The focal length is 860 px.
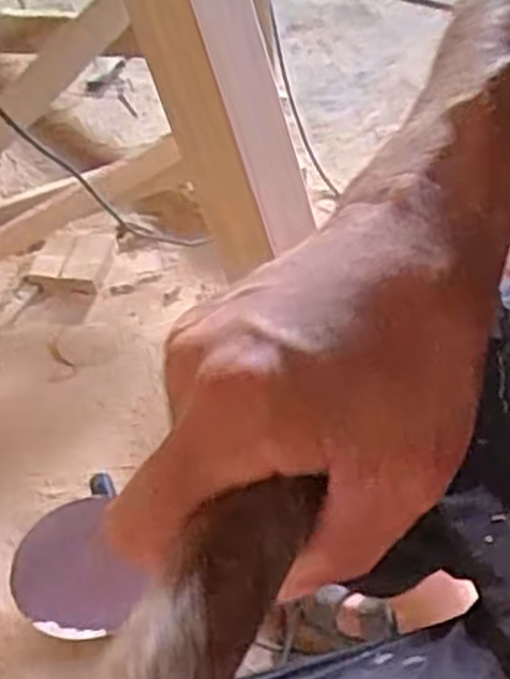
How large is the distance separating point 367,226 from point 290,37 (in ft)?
5.84

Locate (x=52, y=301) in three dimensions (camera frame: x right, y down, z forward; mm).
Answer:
(-341, -64, 1446)

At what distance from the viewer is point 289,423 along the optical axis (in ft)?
0.71

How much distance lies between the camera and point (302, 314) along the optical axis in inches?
8.87

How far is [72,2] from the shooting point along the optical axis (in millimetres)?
2348

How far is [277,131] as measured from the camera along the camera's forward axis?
116.9 centimetres

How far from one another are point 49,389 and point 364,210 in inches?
44.59

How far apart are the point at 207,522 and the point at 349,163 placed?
59.55 inches

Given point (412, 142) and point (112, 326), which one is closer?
point (412, 142)

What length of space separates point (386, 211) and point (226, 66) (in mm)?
895

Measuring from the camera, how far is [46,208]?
130.4 centimetres

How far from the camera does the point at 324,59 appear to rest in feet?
6.21

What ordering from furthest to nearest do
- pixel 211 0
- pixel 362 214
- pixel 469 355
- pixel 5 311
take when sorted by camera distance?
pixel 5 311
pixel 211 0
pixel 362 214
pixel 469 355

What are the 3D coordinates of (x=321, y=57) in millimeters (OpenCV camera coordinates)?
(146, -616, 1891)

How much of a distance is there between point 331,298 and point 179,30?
2.861ft

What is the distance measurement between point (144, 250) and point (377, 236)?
1.29 m

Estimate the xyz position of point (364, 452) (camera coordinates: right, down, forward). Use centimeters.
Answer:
(2.8, 2.9, 22.6)

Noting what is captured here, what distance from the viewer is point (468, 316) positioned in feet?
0.76

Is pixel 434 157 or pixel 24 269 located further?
pixel 24 269

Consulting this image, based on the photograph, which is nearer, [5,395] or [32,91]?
[32,91]

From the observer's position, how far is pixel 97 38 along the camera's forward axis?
1.10m

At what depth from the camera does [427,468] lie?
0.23 meters

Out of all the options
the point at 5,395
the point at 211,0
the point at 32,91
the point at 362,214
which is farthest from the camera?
the point at 5,395
